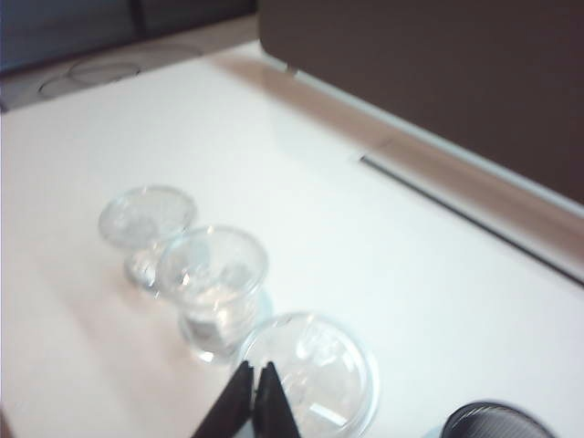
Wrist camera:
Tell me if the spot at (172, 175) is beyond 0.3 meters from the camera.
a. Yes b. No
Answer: a
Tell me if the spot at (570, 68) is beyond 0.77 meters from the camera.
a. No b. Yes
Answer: a
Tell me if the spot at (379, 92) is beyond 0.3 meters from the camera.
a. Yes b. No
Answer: a
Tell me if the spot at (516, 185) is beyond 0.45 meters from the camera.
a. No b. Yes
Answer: b
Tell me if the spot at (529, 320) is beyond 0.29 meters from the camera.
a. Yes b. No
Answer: a
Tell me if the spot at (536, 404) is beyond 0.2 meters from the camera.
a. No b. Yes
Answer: b
